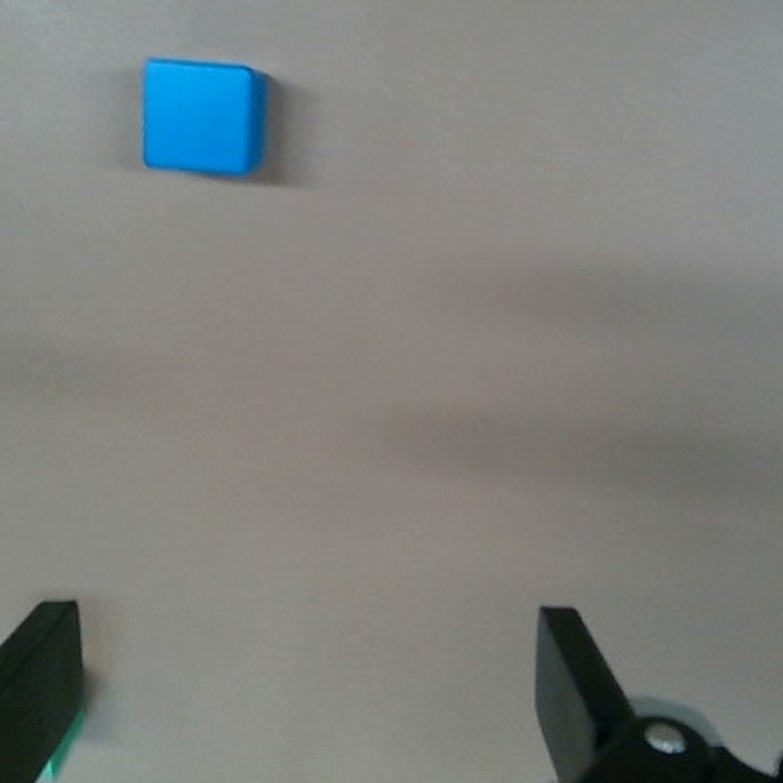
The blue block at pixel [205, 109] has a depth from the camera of 0.351 meters.
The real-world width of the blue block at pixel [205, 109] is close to 0.054 meters.
